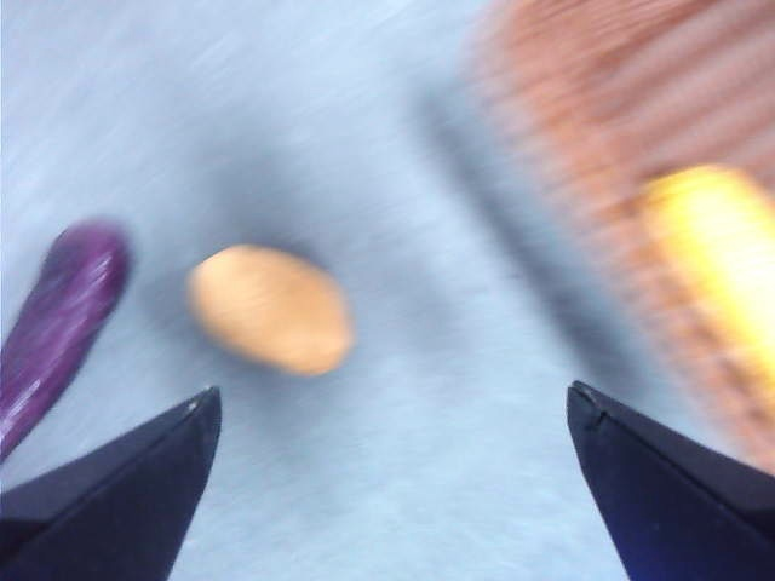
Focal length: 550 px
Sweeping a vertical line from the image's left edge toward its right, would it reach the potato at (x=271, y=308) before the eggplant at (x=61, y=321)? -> No
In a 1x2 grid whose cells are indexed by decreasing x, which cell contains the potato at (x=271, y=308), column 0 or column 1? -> Column 1
